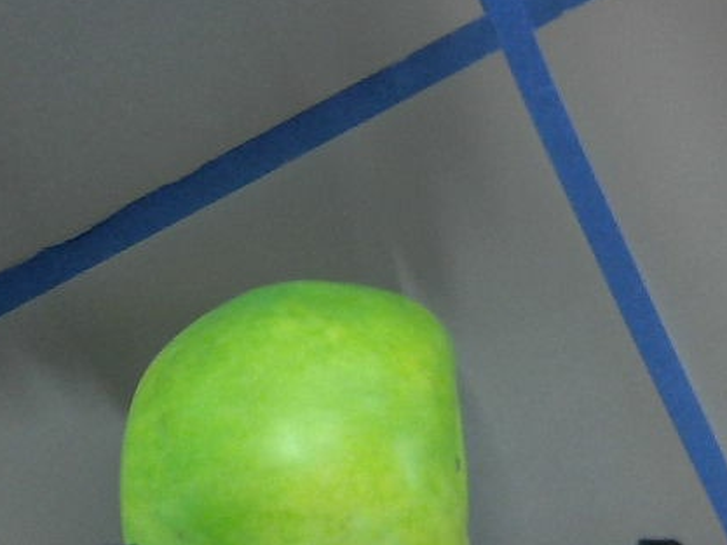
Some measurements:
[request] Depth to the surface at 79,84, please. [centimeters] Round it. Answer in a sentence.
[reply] In this image, the depth of the surface at 79,84 is roughly 20 cm.
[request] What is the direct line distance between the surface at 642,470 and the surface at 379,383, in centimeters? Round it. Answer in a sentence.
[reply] In the real scene, the surface at 642,470 and the surface at 379,383 are separated by 11 cm, point to point.
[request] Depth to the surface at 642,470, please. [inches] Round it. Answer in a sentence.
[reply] The z-distance from the camera to the surface at 642,470 is 10 in.
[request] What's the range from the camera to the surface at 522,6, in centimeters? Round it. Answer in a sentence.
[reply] Looking through the camera, the surface at 522,6 is about 22 cm away.
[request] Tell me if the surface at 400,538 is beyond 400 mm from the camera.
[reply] No.
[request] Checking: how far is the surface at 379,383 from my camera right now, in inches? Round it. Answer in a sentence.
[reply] The surface at 379,383 lies at roughly 7 in from the camera.
